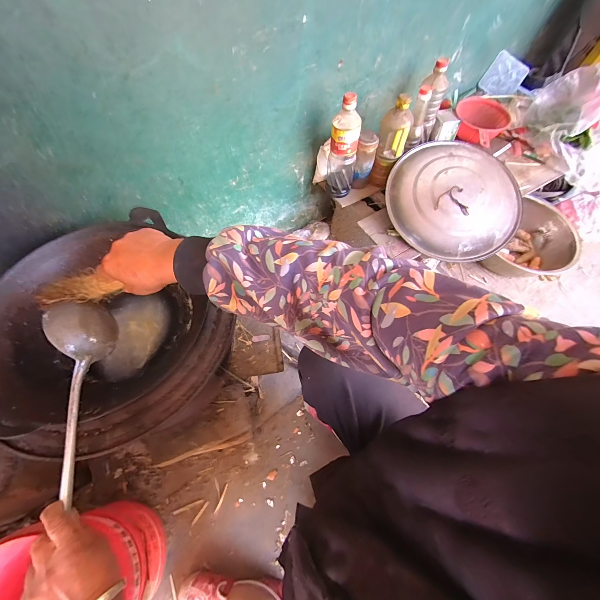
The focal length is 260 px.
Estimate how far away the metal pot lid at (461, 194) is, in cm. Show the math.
Edges: (384, 199), (521, 199)
Actual size ≈ 39.0 cm
Apparent size = 521 - 384 = 137 px
Distance = focal length * actual size / apparent size = 260 * 39.0 / 137 = 74.0 cm
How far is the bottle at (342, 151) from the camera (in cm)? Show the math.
Edges: (350, 92), (338, 198)
Actual size ≈ 30.0 cm
Apparent size = sqrt((350 - 338)^2 + (198 - 92)^2) = 107 px
Distance = focal length * actual size / apparent size = 260 * 30.0 / 107 = 72.9 cm
